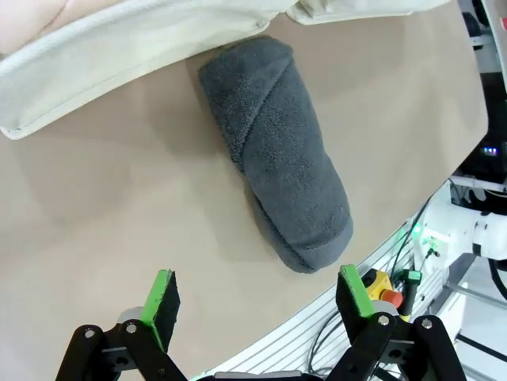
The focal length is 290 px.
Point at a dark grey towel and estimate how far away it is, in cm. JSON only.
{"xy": [254, 87], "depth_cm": 20.3}
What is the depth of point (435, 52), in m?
0.416
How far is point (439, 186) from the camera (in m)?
0.456
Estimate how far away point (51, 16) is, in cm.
17.3
